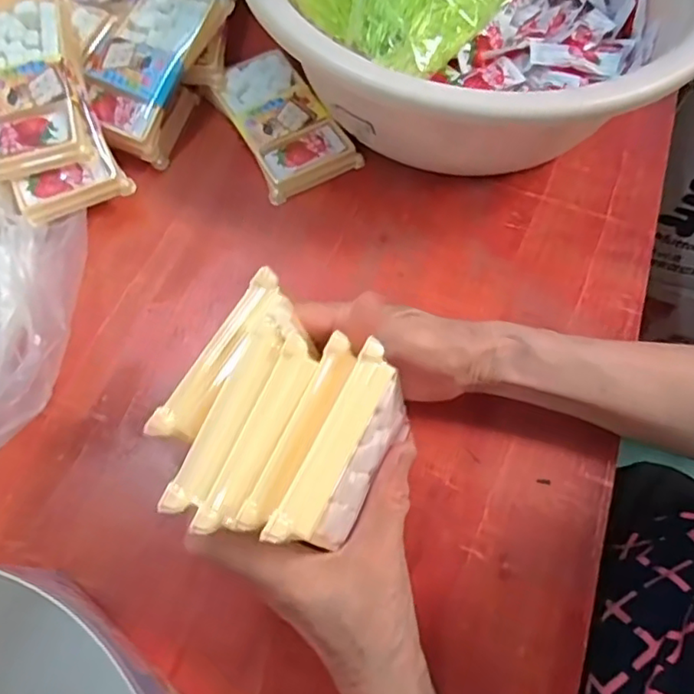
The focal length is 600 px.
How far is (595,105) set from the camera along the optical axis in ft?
1.08

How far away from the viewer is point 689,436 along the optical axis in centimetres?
33.0

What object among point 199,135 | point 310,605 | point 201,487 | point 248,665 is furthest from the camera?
point 199,135

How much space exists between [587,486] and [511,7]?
34.5 cm

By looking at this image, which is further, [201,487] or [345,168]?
[345,168]

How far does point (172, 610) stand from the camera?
1.029 feet

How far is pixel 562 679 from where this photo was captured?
310 millimetres

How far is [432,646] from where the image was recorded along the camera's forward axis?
0.32 meters

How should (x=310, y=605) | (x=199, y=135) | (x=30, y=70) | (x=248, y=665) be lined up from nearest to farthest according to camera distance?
(x=310, y=605) → (x=248, y=665) → (x=30, y=70) → (x=199, y=135)

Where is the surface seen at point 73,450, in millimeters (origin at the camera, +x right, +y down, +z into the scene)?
(-162, 61, 356)

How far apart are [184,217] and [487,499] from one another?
0.922ft

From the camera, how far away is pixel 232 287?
409 millimetres

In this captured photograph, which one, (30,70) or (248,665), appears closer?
(248,665)

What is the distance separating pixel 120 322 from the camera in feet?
1.29

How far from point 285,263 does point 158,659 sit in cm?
25.1

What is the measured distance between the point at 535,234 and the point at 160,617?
34.0cm

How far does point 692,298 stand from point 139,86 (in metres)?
0.76

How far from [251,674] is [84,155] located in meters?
0.33

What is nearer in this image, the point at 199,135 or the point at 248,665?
the point at 248,665

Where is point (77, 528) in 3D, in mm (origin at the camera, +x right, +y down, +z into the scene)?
(-151, 102, 336)

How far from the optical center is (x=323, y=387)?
0.736 feet

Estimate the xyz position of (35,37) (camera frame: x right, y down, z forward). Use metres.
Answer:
(-0.216, -0.215, 0.416)

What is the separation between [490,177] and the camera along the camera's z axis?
1.447 feet
